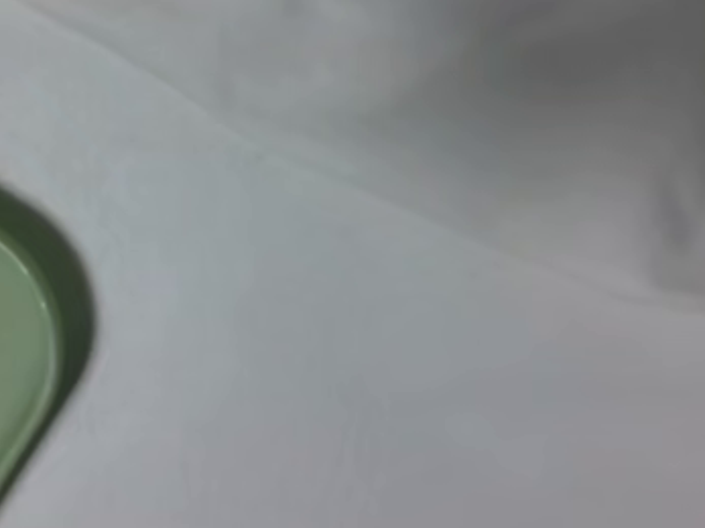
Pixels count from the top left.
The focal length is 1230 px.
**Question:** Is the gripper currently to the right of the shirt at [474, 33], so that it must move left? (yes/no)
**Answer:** no

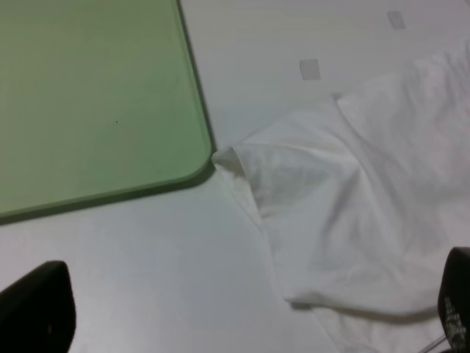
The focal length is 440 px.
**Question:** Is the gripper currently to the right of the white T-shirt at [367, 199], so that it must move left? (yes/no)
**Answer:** no

